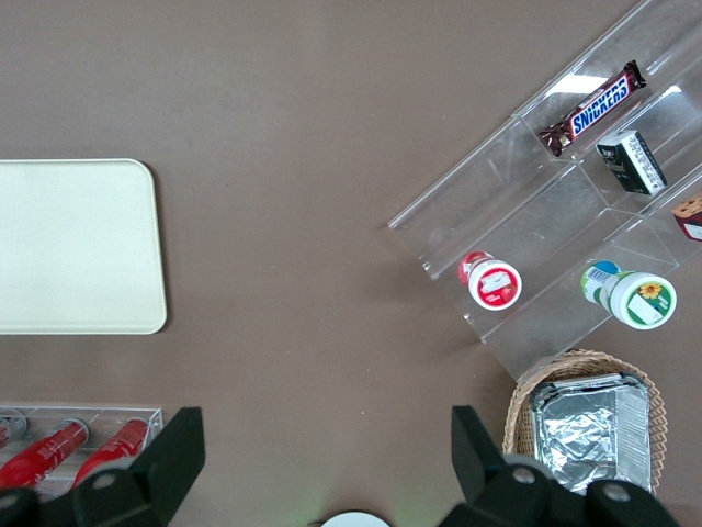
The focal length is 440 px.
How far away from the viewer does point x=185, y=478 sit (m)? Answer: 0.126 meters
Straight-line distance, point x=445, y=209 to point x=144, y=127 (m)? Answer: 0.428 meters
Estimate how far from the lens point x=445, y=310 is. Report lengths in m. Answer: 0.636 meters
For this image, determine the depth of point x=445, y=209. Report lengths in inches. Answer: 23.7 inches
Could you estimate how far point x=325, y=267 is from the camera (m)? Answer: 0.628 meters
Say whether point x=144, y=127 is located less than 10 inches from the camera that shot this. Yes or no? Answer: no
